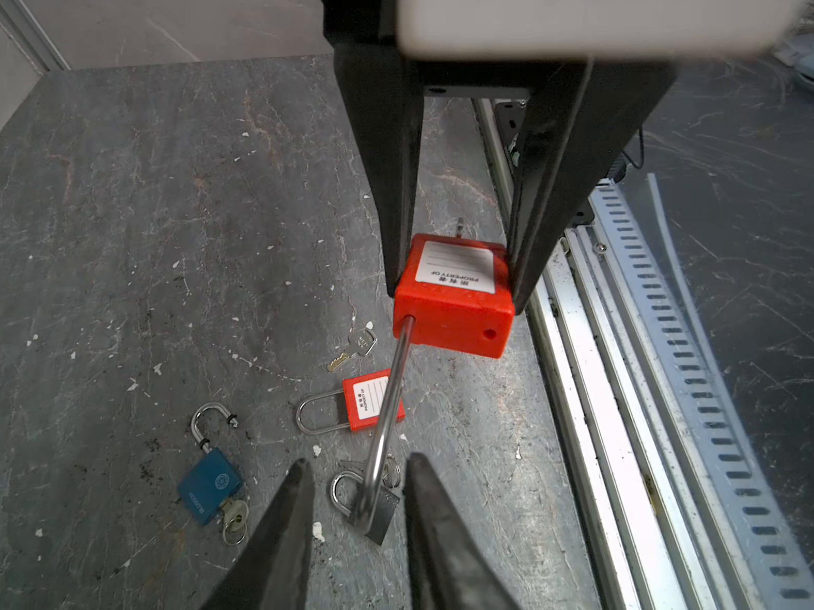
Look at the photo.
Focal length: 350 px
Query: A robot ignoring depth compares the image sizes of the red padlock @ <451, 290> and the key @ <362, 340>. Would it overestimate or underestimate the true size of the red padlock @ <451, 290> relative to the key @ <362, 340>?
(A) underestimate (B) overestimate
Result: (B) overestimate
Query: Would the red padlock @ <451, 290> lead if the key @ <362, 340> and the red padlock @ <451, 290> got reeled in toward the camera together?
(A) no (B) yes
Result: (B) yes
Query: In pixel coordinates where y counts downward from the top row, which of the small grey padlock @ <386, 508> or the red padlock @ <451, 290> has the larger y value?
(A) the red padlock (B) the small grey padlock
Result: (B) the small grey padlock
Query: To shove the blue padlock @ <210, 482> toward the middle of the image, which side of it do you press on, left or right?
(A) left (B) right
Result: (A) left
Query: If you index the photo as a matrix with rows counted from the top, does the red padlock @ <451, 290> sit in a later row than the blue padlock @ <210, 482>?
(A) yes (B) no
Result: (B) no
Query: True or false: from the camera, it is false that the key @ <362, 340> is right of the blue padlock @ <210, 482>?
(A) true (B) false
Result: (B) false
